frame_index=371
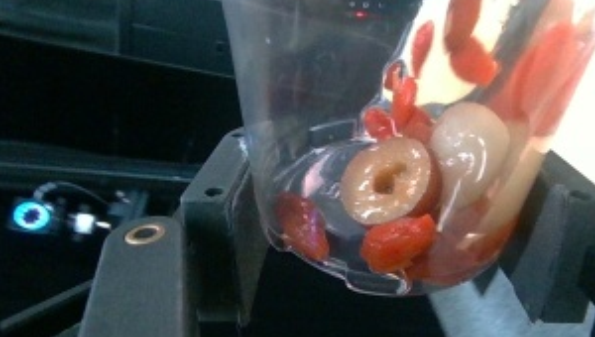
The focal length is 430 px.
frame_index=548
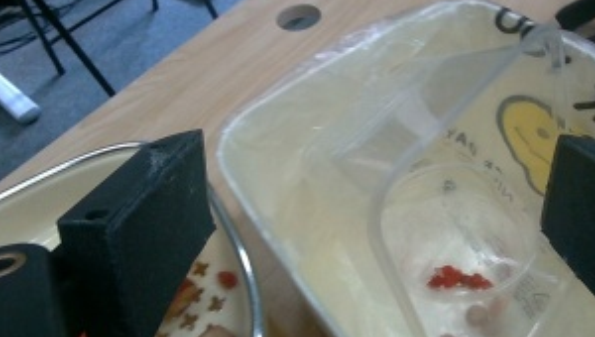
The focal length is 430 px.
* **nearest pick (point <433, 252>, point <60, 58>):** Point <433, 252>.
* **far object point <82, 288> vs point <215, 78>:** Point <215, 78>.
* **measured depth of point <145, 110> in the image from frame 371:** 1.305 meters.
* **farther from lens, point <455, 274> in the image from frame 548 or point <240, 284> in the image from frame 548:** Point <455, 274> in the image from frame 548.
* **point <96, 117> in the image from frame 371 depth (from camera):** 1.298 meters.
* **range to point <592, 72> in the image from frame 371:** 0.282 meters.
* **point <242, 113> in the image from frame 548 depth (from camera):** 0.186 meters.
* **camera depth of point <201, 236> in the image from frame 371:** 0.080 meters.
